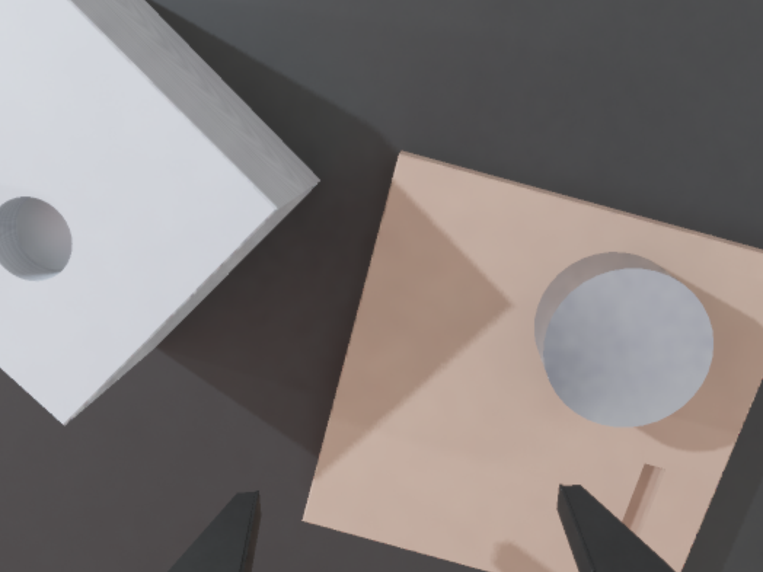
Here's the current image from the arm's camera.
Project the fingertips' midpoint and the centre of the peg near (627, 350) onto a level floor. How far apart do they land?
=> approx. 64mm
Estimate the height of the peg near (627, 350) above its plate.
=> approx. 23mm
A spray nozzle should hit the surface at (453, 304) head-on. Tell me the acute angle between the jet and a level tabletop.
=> approx. 90°
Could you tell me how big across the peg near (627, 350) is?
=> approx. 45mm
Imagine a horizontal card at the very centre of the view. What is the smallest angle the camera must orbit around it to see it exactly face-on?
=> approx. 14°
